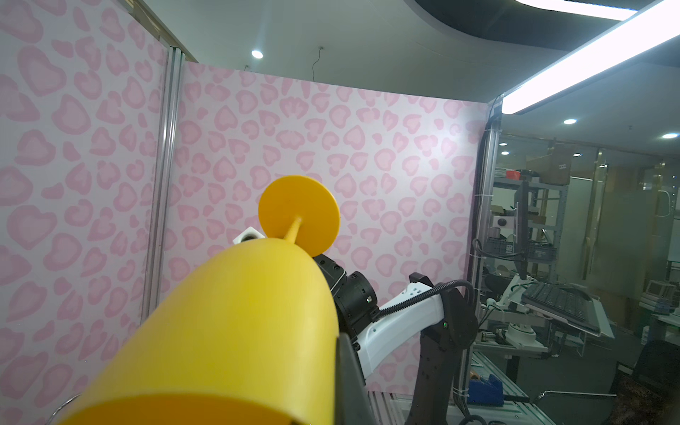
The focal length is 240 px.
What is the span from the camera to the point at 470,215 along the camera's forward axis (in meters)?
0.79

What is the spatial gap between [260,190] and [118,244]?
0.39m

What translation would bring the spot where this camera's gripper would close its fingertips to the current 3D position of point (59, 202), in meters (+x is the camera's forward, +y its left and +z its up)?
(0.390, 0.553, 0.071)

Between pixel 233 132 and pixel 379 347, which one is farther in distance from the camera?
pixel 233 132

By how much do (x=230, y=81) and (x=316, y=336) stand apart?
0.88 metres

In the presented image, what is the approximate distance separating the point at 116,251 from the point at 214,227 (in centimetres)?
24.3

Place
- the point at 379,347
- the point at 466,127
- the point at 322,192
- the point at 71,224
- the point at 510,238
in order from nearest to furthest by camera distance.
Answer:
the point at 322,192, the point at 379,347, the point at 71,224, the point at 510,238, the point at 466,127

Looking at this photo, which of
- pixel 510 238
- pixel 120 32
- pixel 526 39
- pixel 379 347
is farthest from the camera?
pixel 526 39

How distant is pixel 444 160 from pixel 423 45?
1.94 metres

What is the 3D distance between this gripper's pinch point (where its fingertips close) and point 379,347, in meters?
0.31

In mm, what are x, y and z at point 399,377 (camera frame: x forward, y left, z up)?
(796, -231, -517)

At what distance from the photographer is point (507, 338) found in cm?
122.0

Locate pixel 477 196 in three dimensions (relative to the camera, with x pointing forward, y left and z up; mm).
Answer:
(770, -476, 51)

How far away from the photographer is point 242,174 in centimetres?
77.7

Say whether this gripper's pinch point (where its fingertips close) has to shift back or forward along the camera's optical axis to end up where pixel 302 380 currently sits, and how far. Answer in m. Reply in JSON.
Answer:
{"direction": "back", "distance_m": 0.036}

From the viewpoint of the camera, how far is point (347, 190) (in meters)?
0.79

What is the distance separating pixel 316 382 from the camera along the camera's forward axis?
0.06 metres

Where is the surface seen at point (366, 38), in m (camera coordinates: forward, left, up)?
(2.172, -0.325, 1.488)

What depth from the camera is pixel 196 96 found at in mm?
758

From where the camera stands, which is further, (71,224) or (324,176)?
(324,176)

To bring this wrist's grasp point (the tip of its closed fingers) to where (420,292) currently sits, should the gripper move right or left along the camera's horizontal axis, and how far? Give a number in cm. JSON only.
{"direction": "right", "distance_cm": 15.7}

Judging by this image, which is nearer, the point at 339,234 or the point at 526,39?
the point at 339,234

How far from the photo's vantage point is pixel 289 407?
2.01 inches

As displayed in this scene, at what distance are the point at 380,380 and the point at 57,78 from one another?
3.586ft

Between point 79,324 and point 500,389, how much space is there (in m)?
1.23

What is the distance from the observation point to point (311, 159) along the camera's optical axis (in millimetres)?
788

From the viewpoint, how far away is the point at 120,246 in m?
0.64
